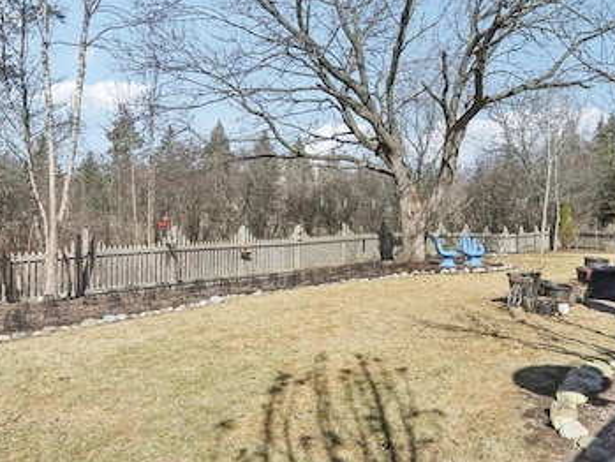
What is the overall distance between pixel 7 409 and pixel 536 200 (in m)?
27.6

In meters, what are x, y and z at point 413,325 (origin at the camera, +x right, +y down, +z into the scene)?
(1.22, 1.07, 7.29)

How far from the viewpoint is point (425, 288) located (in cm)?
1072

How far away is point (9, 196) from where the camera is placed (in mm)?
18192

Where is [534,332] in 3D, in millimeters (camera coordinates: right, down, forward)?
(2406, 1068, 6646)

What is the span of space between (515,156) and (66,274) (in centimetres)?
2380

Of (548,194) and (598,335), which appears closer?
(598,335)

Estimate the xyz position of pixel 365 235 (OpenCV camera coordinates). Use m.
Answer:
(1.61, 0.11, 17.43)

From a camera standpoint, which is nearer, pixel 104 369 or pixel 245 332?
pixel 104 369

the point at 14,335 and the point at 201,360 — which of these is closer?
the point at 201,360

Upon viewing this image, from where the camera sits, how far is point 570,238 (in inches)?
970

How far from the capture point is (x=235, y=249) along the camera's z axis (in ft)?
43.5

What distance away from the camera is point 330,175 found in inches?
929

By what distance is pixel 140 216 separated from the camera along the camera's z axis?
73.6 ft

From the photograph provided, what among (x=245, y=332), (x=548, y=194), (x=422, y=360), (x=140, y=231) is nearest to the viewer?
(x=422, y=360)

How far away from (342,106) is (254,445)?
1166 cm

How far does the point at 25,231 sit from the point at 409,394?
15328 millimetres

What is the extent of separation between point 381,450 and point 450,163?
1206 centimetres

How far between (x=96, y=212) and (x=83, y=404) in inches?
733

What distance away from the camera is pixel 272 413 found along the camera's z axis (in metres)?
4.32

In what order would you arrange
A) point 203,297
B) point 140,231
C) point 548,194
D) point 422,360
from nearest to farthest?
point 422,360 → point 203,297 → point 140,231 → point 548,194

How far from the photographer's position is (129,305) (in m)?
8.96

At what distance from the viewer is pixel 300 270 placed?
14681mm
